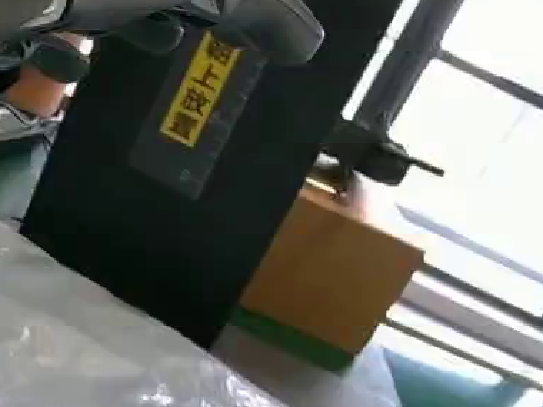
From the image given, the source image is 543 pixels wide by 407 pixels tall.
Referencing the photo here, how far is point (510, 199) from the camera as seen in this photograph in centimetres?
238.7

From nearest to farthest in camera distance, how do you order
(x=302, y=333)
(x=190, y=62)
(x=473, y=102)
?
1. (x=190, y=62)
2. (x=302, y=333)
3. (x=473, y=102)

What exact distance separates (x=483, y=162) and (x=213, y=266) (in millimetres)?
2133

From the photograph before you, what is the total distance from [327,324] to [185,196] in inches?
8.89

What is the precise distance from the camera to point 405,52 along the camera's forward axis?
243.4cm

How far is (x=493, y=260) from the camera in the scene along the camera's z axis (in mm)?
2450

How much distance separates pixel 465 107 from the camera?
7.550 feet

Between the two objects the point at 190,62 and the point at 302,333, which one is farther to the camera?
the point at 302,333

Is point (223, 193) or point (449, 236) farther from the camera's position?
point (449, 236)

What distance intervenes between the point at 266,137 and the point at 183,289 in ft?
0.359

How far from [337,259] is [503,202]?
202.4 centimetres

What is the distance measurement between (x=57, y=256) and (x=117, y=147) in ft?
0.282

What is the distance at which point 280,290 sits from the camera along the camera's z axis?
0.527 metres

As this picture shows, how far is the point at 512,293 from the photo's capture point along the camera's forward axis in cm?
247.3

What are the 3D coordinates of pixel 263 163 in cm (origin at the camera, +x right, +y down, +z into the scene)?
(-0.6, -2.3, 35.7)

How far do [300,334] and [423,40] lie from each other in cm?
208.9

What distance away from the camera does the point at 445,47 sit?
2221mm

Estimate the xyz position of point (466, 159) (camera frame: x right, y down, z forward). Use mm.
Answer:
(688, -162, 2359)

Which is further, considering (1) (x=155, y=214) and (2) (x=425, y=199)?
(2) (x=425, y=199)

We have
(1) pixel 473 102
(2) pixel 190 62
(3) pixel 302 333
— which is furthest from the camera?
(1) pixel 473 102

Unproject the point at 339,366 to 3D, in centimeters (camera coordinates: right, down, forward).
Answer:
(5.2, 13.1, 51.1)

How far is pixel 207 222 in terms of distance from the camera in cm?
36.9

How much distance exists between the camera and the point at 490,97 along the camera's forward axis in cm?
227.8
